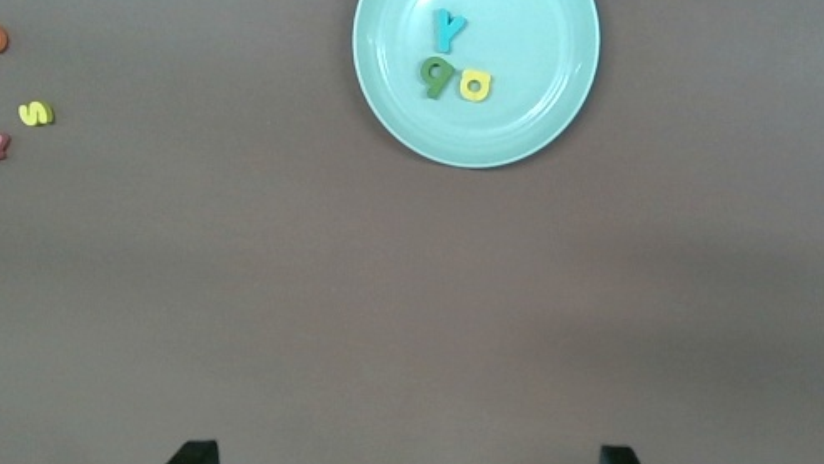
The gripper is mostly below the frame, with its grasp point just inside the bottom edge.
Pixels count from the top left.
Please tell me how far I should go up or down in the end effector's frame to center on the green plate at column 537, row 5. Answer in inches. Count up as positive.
7.7
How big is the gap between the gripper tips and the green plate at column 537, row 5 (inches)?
17.3
